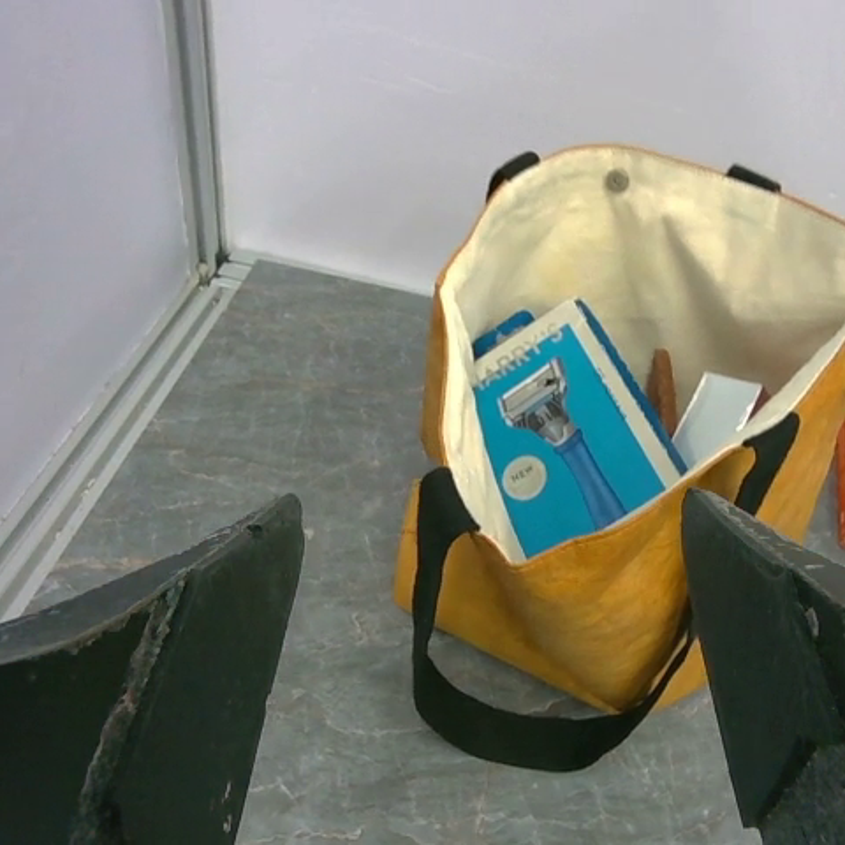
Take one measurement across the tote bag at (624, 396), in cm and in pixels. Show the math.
Physical size ≈ 38.3 cm
Edge pixels: (477, 756), (717, 172)
Size in the image = √((717 − 477)² + (756 − 172)²) = 631 px
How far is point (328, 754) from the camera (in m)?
0.40
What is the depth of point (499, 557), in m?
0.26
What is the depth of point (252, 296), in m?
0.68
